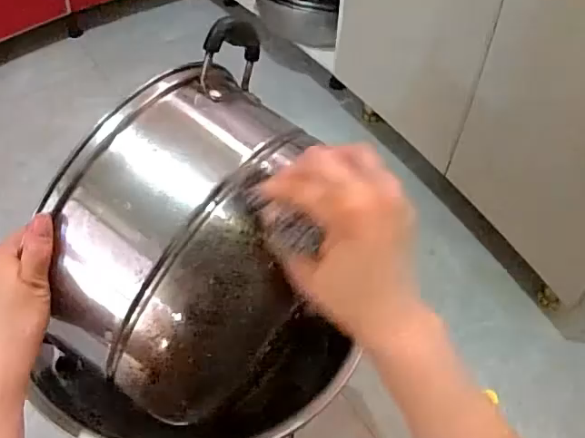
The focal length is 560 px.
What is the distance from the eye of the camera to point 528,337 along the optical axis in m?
1.021

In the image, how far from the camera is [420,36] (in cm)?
105.8

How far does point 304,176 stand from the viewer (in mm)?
361

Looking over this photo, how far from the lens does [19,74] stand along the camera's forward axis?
4.870 feet

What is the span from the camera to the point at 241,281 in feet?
1.260

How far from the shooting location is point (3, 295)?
36.8cm

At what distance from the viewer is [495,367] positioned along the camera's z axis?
971mm

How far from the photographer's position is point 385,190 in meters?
0.352

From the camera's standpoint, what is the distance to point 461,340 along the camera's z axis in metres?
1.014
